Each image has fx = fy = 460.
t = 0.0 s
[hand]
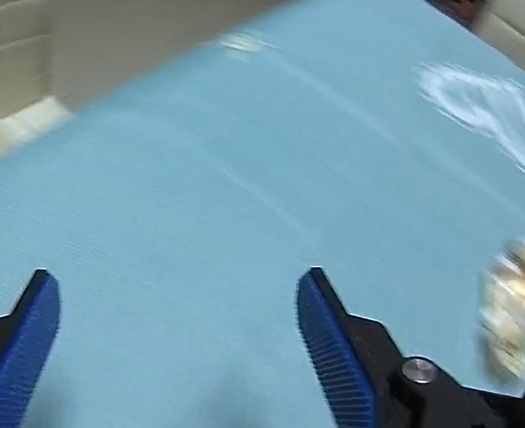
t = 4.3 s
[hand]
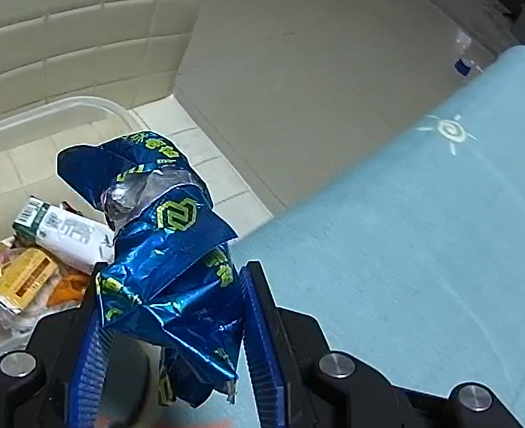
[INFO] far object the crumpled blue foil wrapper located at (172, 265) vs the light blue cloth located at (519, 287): The light blue cloth.
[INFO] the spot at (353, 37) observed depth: 178.1 cm.
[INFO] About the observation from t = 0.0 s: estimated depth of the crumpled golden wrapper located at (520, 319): 21.8 cm.
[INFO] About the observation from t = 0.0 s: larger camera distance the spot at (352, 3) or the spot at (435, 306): The spot at (352, 3).
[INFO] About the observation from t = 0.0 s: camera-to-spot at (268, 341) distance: 19.1 cm.
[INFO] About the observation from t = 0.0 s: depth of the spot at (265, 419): 17.1 cm.
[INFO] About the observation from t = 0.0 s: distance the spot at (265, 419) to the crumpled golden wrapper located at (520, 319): 14.6 cm.
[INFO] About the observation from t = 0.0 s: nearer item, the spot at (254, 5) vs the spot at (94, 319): The spot at (94, 319).
